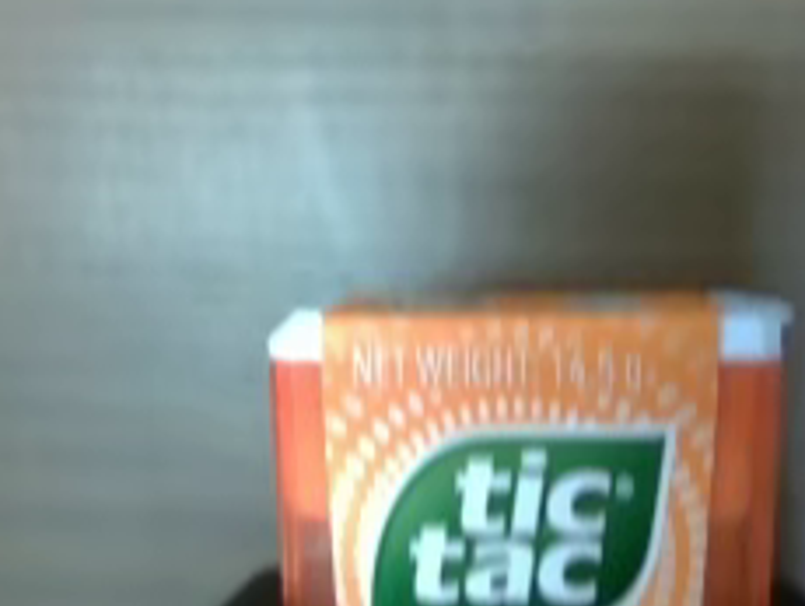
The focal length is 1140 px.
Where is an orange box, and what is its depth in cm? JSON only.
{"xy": [533, 436], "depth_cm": 8.1}
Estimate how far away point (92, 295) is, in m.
0.14
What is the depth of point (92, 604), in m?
0.14
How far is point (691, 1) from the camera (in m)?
0.13
